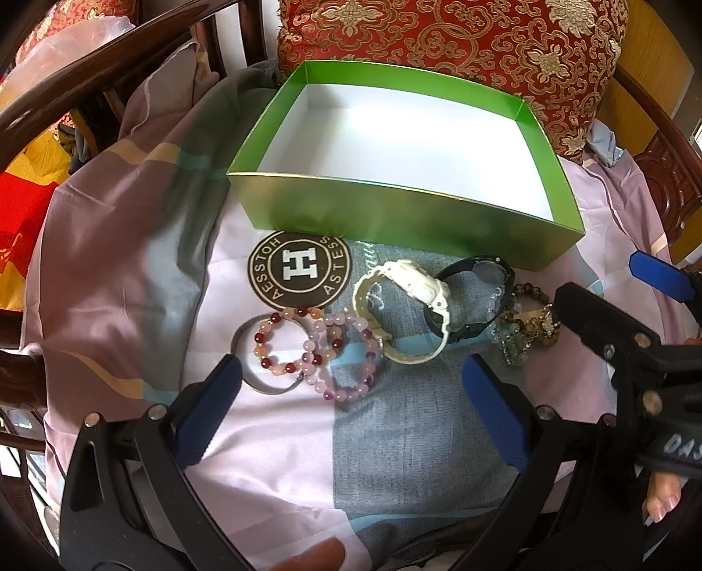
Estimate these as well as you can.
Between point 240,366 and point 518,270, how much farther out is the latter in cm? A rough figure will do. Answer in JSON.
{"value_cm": 11}
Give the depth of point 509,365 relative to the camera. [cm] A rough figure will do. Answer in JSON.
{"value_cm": 18}
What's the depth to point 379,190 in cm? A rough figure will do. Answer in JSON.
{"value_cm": 16}
